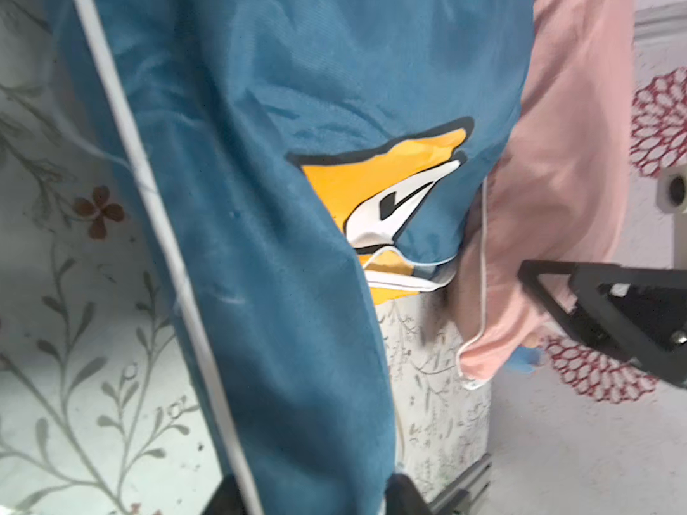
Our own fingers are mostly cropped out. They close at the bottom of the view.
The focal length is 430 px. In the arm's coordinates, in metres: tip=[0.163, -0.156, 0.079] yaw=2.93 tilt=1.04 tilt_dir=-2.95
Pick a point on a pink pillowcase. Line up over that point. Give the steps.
Pink pillowcase: at (556, 183)
Where the gripper would land: (337, 495)
Offset right in the picture ≈ 0.340 m
Offset up in the picture ≈ 0.074 m
Picture right, in the arm's axes = (cos(yaw), sin(yaw)) = (cos(2.93), sin(2.93)) = (-0.978, 0.210)
Picture up, in the arm's axes = (-sin(yaw), cos(yaw)) = (-0.210, -0.978)
Move = offset right × picture right + offset up × picture up = 0.340 × (-0.978, 0.210) + 0.074 × (-0.210, -0.978) = (-0.348, -0.001) m
Goal = tip + move = (0.163, -0.156) + (-0.348, -0.001) = (-0.185, -0.157) m
Length of the move = √((-0.348)² + (-0.001)²) = 0.348 m
Lined up already (within 0.02 m)? 0.348 ≥ 0.02, so no
